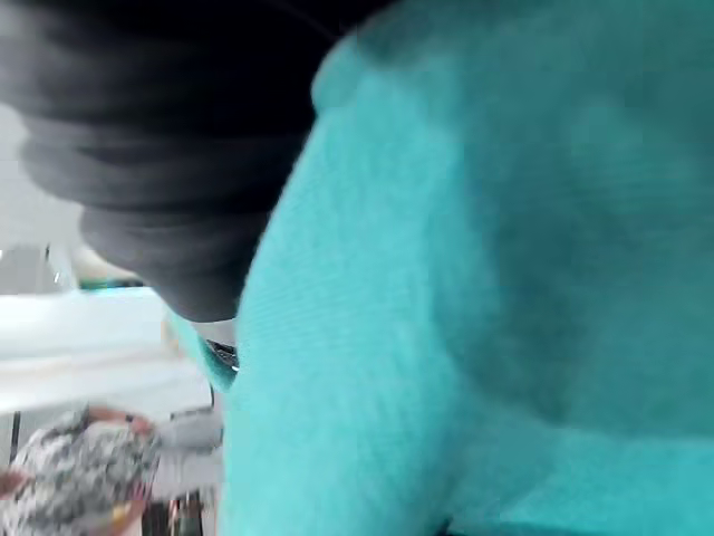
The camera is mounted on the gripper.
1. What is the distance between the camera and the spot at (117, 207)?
0.064 metres
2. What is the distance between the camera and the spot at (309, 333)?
0.052 metres
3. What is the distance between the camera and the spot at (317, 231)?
0.050 metres
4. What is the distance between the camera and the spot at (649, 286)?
0.040 metres
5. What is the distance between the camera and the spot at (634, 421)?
0.043 metres
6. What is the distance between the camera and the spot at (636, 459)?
0.045 metres
